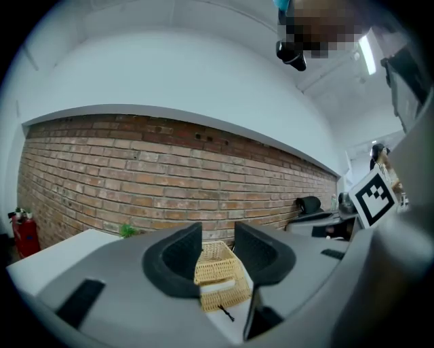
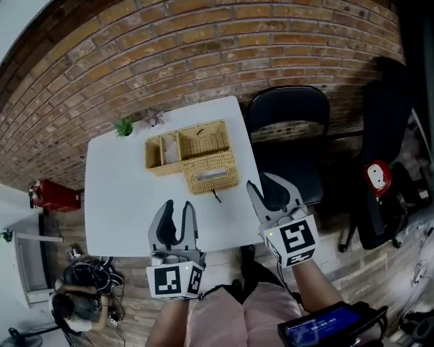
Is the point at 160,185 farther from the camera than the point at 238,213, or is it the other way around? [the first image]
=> point at 238,213
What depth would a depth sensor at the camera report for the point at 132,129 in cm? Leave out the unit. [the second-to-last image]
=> 47.1
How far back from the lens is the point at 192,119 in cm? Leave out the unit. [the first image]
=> 51.8
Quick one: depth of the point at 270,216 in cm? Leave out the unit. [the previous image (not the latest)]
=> 69.6
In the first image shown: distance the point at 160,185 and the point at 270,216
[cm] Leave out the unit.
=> 77.8
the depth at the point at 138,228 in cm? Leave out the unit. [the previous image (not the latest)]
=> 41.4
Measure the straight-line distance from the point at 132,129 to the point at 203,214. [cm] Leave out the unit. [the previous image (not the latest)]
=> 65.0
